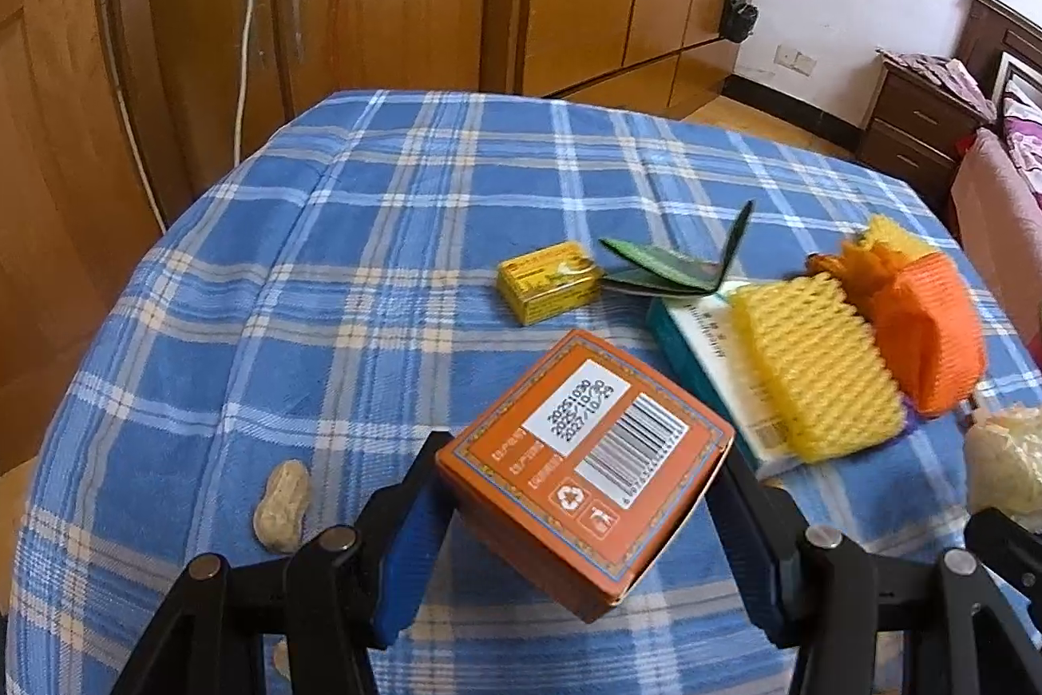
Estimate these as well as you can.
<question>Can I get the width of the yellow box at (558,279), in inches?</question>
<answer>~1.2 in.</answer>
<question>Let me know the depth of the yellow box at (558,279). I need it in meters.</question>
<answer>~0.210 m.</answer>
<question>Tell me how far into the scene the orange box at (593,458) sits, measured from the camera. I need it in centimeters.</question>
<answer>~8.8 cm.</answer>
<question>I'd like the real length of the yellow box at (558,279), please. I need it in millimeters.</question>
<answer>~43 mm.</answer>
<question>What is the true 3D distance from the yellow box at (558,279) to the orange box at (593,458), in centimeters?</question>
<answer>~13.0 cm.</answer>
